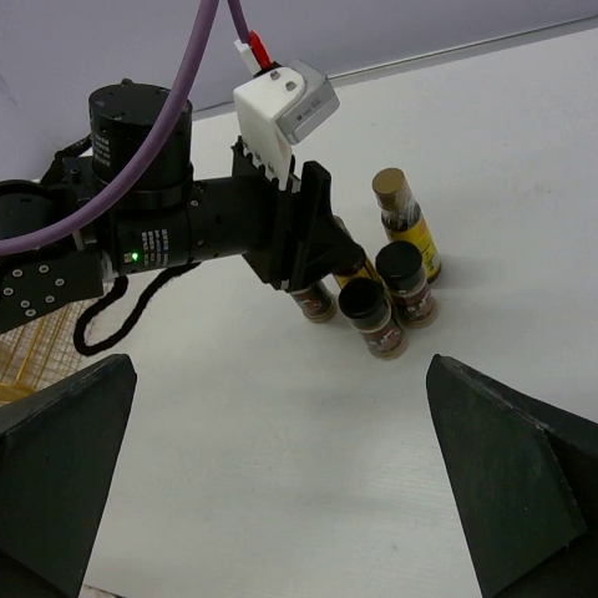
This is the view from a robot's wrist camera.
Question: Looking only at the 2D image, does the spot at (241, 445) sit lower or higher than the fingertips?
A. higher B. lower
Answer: B

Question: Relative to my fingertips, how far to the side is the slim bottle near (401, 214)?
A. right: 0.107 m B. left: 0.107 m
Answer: A

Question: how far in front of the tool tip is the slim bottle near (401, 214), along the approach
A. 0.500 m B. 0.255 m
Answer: B

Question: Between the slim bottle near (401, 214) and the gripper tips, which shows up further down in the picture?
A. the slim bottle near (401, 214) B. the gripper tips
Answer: B

